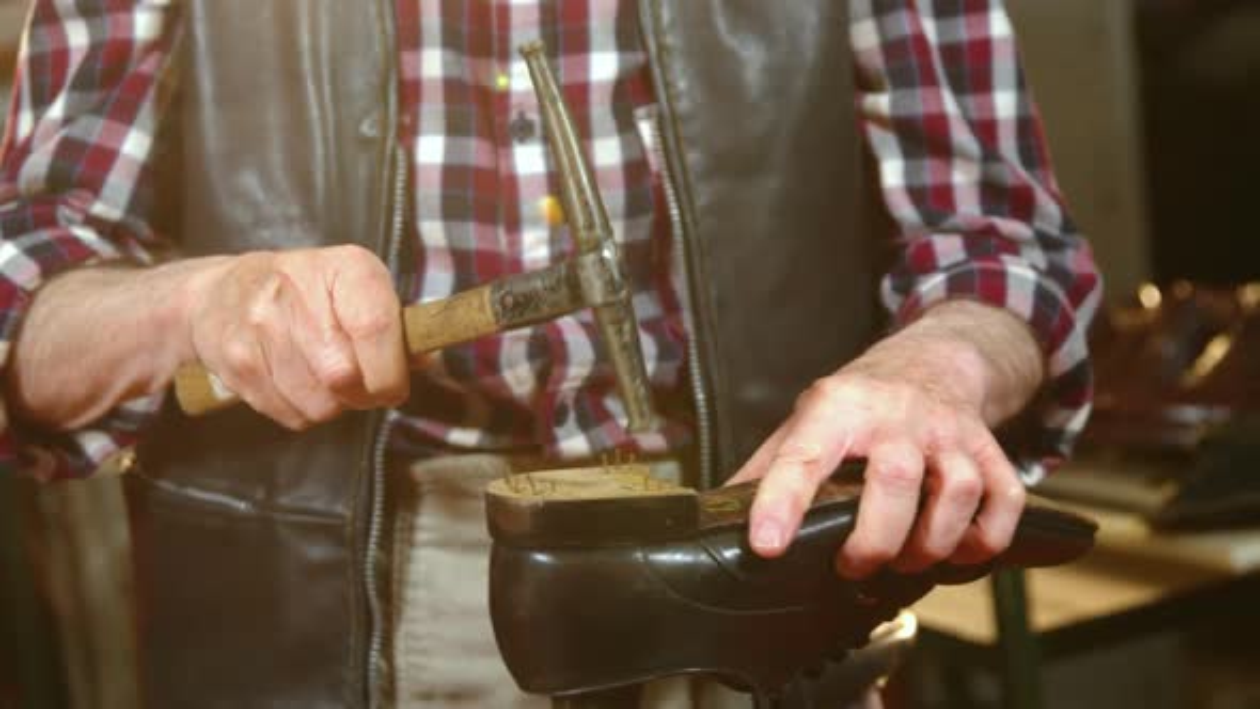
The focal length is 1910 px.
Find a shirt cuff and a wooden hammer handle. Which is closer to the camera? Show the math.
Shirt cuff: pixel (1045, 327), depth: about 110.8 cm
Wooden hammer handle: pixel (415, 329), depth: about 93.7 cm
Compare the depths: 93.7 < 110.8
Answer: wooden hammer handle
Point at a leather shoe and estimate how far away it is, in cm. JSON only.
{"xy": [693, 581], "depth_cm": 85.0}
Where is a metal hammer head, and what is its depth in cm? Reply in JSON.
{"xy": [594, 244], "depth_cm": 89.2}
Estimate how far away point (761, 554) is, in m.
0.854
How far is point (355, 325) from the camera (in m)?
0.920
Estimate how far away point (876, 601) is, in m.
0.897
